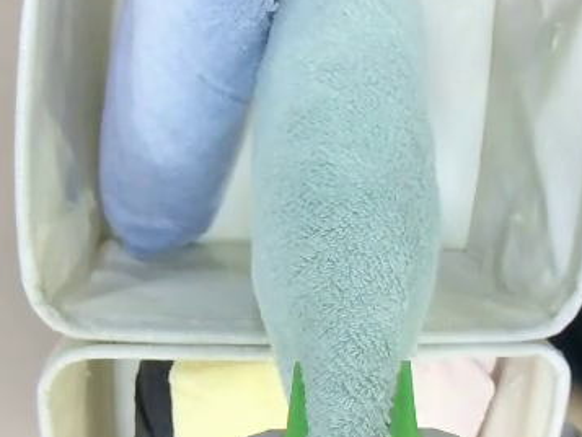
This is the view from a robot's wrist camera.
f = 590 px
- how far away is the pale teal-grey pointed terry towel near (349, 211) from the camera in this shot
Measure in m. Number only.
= 0.150
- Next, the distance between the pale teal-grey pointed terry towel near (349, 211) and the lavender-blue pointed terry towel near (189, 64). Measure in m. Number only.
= 0.131
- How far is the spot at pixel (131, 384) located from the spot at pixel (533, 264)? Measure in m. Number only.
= 0.278
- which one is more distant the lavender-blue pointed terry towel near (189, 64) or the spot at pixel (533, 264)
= spot at pixel (533, 264)
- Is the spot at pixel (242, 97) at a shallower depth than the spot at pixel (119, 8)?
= Yes.
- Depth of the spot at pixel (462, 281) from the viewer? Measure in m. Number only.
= 0.355
